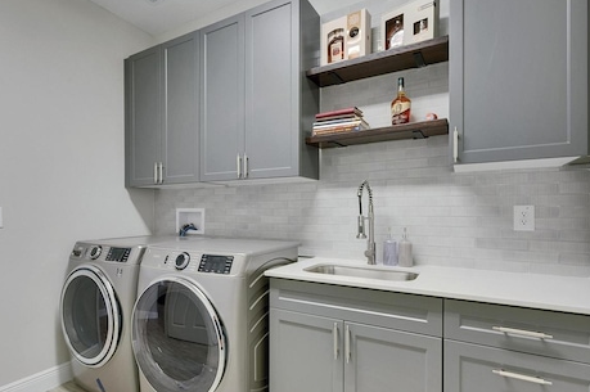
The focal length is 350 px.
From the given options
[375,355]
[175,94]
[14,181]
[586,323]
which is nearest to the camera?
[586,323]

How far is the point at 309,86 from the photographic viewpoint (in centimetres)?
210

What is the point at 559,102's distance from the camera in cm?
147

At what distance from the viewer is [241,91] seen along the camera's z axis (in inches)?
85.0

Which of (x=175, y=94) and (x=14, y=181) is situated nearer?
(x=14, y=181)

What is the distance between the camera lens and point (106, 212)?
2.53 m

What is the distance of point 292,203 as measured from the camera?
238 centimetres

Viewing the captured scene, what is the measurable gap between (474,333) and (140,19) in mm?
3041

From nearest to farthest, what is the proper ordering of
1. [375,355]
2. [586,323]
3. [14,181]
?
[586,323]
[375,355]
[14,181]

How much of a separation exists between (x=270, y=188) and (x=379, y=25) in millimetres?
1198

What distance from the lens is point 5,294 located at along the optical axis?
1878 millimetres

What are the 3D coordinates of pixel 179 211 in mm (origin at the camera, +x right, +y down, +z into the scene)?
(-988, 131, 2843)

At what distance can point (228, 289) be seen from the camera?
5.16 feet

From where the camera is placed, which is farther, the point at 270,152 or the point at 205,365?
the point at 270,152

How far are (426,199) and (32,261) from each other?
2413 mm

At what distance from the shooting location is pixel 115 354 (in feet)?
6.22

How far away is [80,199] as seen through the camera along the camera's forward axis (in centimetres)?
234

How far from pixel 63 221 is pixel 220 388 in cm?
158

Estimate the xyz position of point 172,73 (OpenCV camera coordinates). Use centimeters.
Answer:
(-89, -88, 243)

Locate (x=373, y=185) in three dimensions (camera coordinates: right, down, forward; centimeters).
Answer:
(45, -6, 215)

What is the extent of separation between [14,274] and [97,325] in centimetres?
59

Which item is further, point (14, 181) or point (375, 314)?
point (14, 181)

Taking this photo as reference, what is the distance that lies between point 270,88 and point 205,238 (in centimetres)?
122
